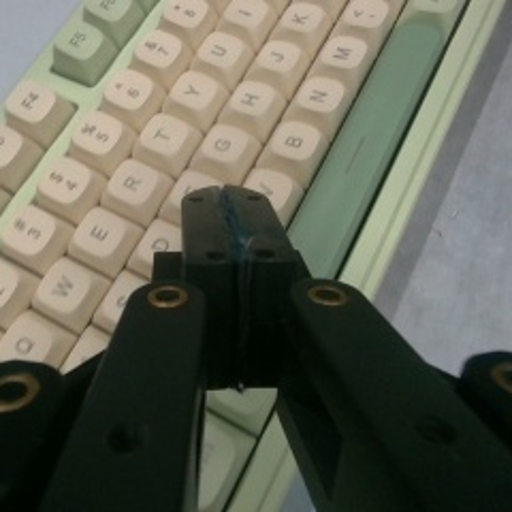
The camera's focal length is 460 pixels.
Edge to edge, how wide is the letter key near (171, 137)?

About 1.7 centimeters.

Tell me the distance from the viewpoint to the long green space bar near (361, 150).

I'd say 13.6 centimeters.

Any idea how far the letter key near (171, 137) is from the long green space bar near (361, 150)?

It comes to 5.8 centimeters.

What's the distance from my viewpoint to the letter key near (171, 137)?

It's roughly 14.6 centimeters from the lens.

